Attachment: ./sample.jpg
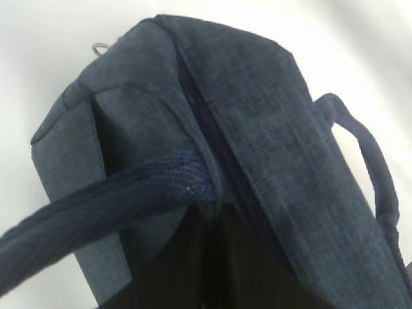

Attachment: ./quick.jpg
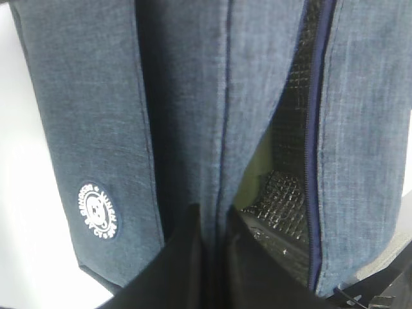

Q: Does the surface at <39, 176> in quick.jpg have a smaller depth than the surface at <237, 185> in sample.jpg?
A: nope
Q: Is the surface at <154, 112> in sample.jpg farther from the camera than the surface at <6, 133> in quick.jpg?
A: nope
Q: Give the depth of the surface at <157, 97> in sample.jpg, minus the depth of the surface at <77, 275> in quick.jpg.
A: -12.9 centimeters
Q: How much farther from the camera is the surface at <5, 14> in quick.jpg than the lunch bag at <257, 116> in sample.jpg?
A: 7.5 centimeters
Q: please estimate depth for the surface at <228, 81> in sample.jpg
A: 12.4 centimeters
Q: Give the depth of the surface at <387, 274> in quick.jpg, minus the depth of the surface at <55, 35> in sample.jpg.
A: 30.0 centimeters
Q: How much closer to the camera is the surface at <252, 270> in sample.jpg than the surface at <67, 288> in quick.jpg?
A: 16.5 centimeters
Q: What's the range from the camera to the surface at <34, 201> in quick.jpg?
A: 22.1 centimeters
